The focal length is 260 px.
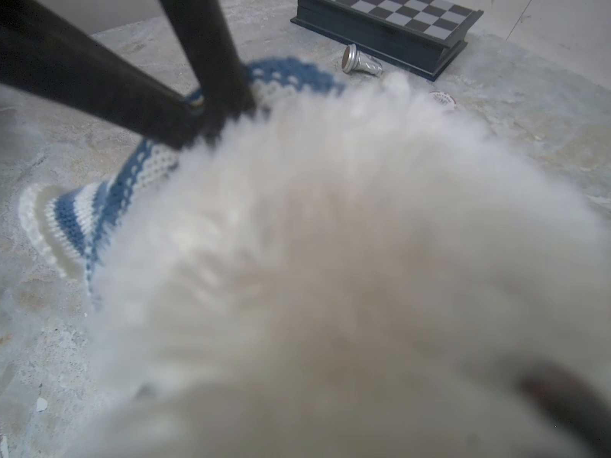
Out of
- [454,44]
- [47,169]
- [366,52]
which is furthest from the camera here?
[366,52]

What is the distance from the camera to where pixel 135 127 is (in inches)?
2.29

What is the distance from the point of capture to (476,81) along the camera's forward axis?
1.239 ft

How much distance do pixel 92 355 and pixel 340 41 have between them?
47.1cm

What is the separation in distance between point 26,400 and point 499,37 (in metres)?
0.689

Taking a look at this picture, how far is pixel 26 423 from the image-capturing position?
14.1 cm

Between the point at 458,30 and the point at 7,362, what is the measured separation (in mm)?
553

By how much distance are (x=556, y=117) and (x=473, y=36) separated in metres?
0.190

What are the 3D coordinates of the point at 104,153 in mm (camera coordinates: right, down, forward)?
(-215, -76, 265)

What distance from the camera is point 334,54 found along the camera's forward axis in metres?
0.395

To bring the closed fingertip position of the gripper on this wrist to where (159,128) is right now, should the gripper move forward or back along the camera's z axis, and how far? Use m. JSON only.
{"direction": "back", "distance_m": 0.031}

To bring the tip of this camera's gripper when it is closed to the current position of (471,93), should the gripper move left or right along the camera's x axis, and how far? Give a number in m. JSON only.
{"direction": "right", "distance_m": 0.222}

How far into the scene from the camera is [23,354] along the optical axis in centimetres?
16.1

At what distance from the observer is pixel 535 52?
0.428m

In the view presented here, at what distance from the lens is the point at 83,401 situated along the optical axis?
150mm

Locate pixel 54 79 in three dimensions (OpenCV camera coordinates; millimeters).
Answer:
(-49, -27, 49)

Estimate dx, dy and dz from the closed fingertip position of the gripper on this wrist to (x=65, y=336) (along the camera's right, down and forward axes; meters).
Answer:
(-0.166, 0.016, 0.079)

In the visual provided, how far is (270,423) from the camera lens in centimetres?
4.6

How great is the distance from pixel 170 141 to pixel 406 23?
421 millimetres

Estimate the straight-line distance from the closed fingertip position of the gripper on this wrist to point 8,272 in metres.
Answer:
0.256

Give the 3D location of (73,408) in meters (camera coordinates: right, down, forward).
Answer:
(-0.150, 0.108, 0.148)

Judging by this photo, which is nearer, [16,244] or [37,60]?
[37,60]

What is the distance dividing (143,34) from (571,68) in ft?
2.141

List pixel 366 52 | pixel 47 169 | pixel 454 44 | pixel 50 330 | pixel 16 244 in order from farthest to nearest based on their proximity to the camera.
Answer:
pixel 366 52 → pixel 454 44 → pixel 47 169 → pixel 16 244 → pixel 50 330

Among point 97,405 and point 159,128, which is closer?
point 159,128

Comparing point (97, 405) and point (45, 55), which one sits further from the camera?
point (97, 405)

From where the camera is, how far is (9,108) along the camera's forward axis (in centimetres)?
29.2
